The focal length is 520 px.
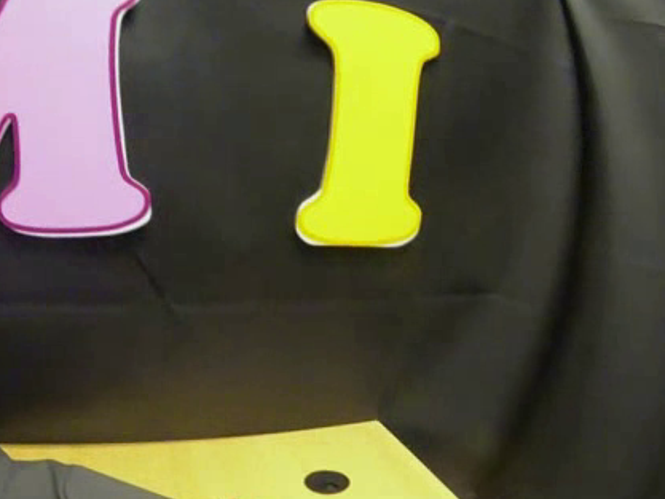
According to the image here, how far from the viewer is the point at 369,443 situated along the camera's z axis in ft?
2.108

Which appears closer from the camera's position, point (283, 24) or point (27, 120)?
point (27, 120)

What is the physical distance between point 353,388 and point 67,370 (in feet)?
1.228

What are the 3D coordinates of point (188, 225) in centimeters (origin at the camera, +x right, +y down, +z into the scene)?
(-14.3, -2.7, 49.7)

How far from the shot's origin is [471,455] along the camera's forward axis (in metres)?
0.721

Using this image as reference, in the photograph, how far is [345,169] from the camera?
22.05 inches

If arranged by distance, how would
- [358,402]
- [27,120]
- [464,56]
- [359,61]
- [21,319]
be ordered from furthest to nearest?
[358,402] > [464,56] > [359,61] > [21,319] > [27,120]

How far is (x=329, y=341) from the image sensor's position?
0.628 metres

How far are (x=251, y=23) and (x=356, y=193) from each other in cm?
23.0

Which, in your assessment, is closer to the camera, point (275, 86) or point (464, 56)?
point (275, 86)

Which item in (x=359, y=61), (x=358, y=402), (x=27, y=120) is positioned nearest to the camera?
(x=27, y=120)

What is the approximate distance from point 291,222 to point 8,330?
332mm

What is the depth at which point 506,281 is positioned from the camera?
0.717 metres

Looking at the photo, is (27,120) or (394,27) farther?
(394,27)

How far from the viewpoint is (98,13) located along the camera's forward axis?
0.404 meters

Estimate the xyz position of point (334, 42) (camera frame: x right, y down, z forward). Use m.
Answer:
(0.025, -0.249, 0.524)

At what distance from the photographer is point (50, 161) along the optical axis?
0.410 metres

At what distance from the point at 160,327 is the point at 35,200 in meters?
0.207

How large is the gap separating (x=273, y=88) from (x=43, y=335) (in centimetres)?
38.5

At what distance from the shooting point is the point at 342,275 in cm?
59.7

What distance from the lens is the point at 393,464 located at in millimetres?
595

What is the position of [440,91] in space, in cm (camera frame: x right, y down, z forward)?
(15.4, -21.2, 60.4)

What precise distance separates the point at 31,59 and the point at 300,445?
1.941ft
